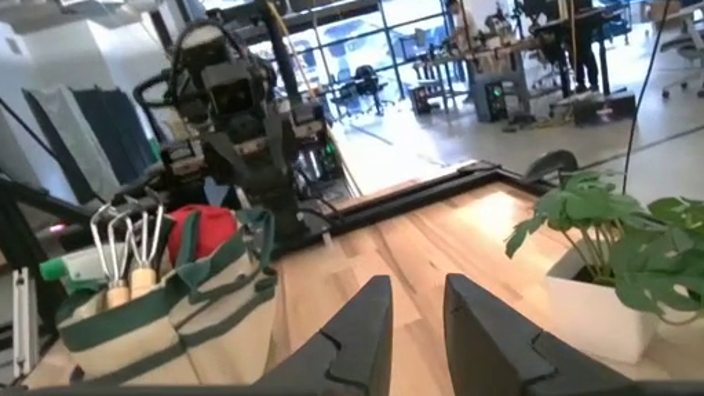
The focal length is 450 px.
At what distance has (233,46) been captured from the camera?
53.5cm

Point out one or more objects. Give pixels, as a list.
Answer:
- wooden-handled metal rake (143, 279)

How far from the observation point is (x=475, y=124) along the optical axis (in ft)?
16.969

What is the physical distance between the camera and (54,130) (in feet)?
12.742

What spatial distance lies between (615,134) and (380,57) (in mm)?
2680

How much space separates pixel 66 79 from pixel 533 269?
17.163ft

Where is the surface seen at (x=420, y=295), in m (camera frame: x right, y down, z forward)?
(0.076, 0.107, 0.480)

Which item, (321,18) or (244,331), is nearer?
(244,331)

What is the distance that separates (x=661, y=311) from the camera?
0.760ft

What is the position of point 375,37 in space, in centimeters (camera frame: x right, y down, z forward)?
(27.6, -180.8, 513.3)

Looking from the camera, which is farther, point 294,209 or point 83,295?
point 294,209

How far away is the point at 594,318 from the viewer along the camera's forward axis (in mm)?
304

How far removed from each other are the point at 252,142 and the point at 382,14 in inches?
196.97

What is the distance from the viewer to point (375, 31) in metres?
5.115

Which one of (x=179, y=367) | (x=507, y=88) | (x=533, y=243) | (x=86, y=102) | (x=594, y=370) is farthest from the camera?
(x=507, y=88)

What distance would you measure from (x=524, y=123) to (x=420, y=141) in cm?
110.6

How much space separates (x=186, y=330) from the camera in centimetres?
31.1

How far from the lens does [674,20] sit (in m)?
4.356
